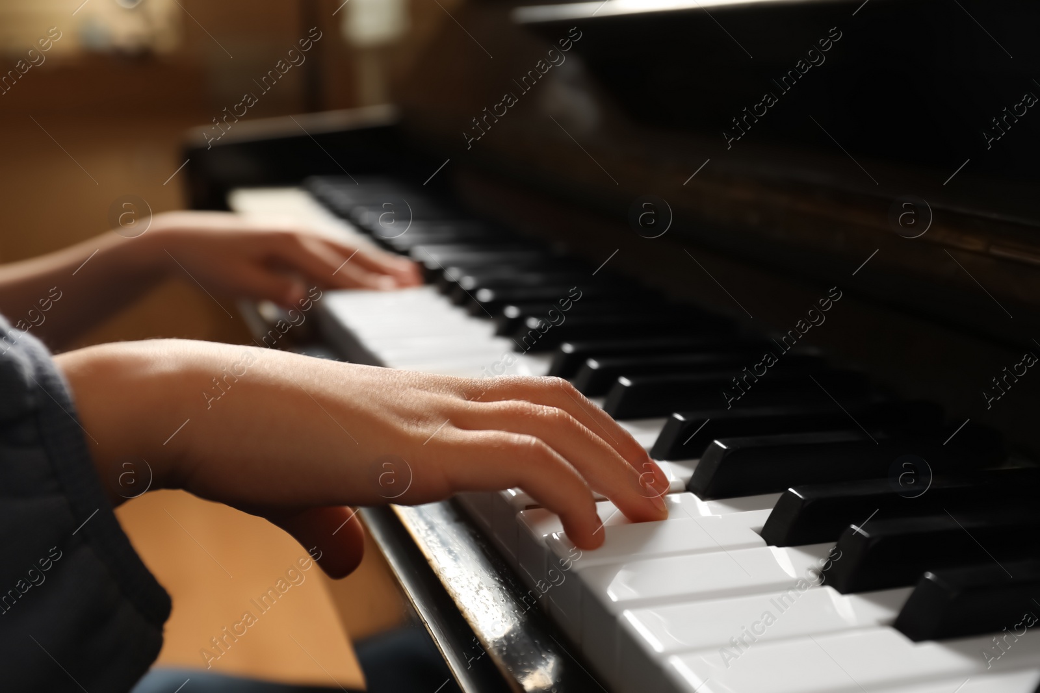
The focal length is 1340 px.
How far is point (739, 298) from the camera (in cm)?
49.1
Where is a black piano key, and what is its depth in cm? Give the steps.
Pixel: (814, 460)
Edges: (696, 469), (996, 460)
Size in pixels = sqrt((996 - 696)^2 + (469 - 460)^2) = 300 px
Real size ≈ 8.0 cm
Depth = focal length * real size / size in pixels = 1340 * 8.0 / 300 = 35.7 cm
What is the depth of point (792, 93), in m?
0.52
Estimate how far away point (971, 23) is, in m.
0.41
